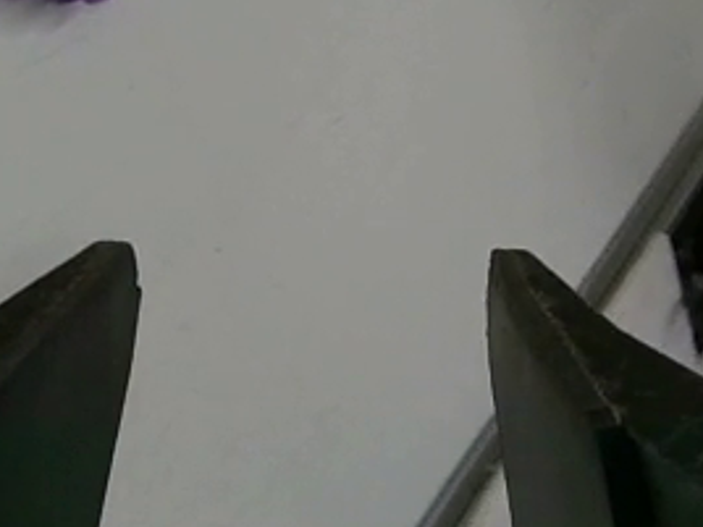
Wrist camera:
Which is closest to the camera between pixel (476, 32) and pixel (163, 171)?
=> Pixel (163, 171).
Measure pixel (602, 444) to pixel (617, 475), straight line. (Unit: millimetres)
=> 5 millimeters.
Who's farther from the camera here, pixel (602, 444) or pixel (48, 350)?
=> Pixel (48, 350).
